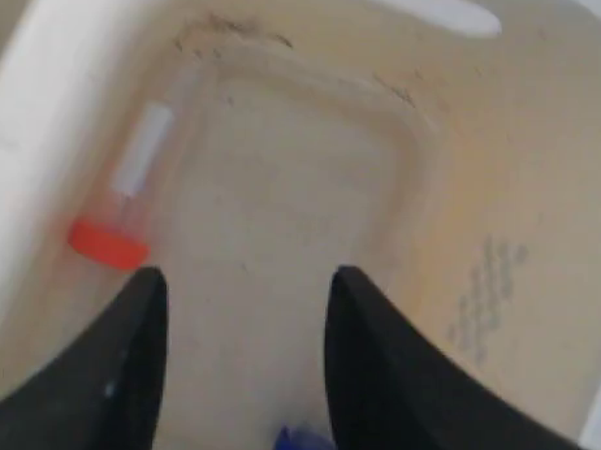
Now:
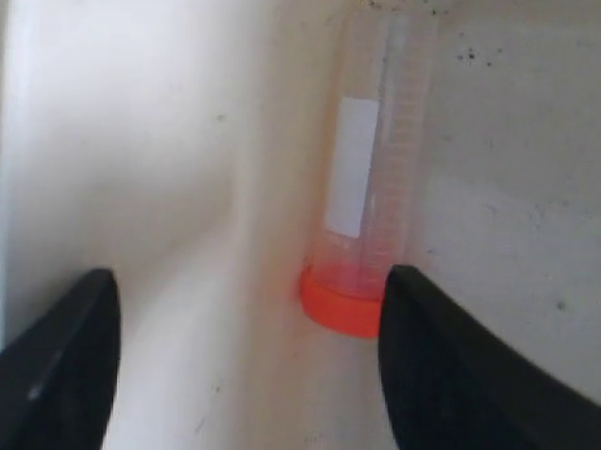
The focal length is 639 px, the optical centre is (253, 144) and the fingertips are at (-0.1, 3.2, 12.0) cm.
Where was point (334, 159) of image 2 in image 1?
[131, 139]
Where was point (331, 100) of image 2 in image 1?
[137, 101]
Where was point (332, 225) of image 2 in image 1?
[115, 185]
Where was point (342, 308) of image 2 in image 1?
[110, 242]
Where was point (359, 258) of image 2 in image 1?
[127, 213]
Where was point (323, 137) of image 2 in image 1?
[126, 123]
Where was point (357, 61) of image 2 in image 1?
[162, 82]
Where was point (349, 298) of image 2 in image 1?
[117, 235]
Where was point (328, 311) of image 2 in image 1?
[98, 244]
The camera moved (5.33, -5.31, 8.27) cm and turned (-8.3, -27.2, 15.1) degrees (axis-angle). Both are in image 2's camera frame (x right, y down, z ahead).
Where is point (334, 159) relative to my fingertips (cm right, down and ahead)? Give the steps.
In image 1: (131, 139)
Lens distortion: small
Corrected for the turn = (131, 139) rotated by (8.3, 27.2, -15.1) degrees = (428, 36)
Shift in y = 36 - 159 = -123 px
Pixels from centre = 36 - 144 = -108 px
Depth = (focal length * move down - pixels from centre * move ahead) / shift = (639 * (-5.31) - (-108) * 8.27) / (-123) = (-3393.09 - (-893.16)) / (-123) = -2499.93 / (-123) = 20.3 cm
Right of the camera = (x - centre x) * depth / focal length = (334 - 253) * 20.3 / 639 = 2.6 cm
Down from the camera = (y - centre y) * depth / focal length = (159 - 144) * 20.3 / 639 = 0.5 cm
From the fingertips = (right, down, depth) - fingertips = (2.6, 0.5, 20.3) - (-0.1, 3.2, 12.0) = (2.7, -2.7, 8.3) cm
Would the fingertips close on that exact spot? no
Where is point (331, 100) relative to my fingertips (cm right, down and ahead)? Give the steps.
In image 1: (137, 101)
Lens distortion: small
Corrected for the turn = (137, 101) rotated by (8.3, 27.2, -15.1) degrees = (424, -5)
Shift in y = -5 - 100 = -105 px
Pixels from centre = -5 - 144 = -149 px
Depth = (focal length * move down - pixels from centre * move ahead) / shift = (639 * (-5.31) - (-149) * 8.27) / (-105) = (-3393.09 - (-1232.23)) / (-105) = -2160.86 / (-105) = 20.6 cm
Right of the camera = (x - centre x) * depth / focal length = (331 - 253) * 20.6 / 639 = 2.5 cm
Down from the camera = (y - centre y) * depth / focal length = (100 - 144) * 20.6 / 639 = -1.4 cm
From the fingertips = (right, down, depth) - fingertips = (2.5, -1.4, 20.6) - (-0.1, 3.2, 12.0) = (2.6, -4.6, 8.6) cm
Would the fingertips close on that exact spot? no
